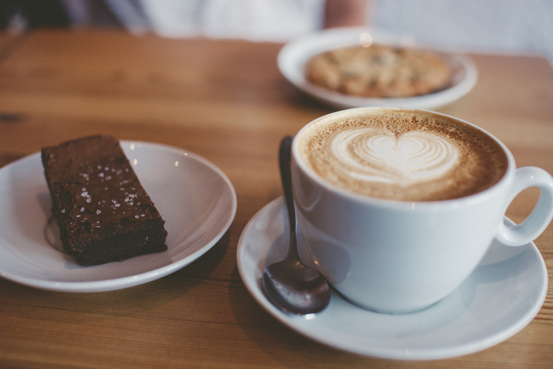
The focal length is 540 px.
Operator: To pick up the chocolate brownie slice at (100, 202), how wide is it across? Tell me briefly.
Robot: Maybe 0.049 m.
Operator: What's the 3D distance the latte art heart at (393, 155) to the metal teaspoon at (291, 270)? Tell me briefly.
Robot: Close to 0.072 m.
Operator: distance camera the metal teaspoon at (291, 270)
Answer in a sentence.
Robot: That's 0.252 m.
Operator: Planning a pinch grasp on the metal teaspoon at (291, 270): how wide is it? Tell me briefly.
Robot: Probably around 0.025 m.
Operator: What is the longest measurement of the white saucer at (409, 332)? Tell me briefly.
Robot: 0.127 m end to end.
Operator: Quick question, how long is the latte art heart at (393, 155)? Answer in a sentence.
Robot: That's around 0.058 m.
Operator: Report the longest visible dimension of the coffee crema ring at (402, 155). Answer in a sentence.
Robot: It comes to about 0.097 m.
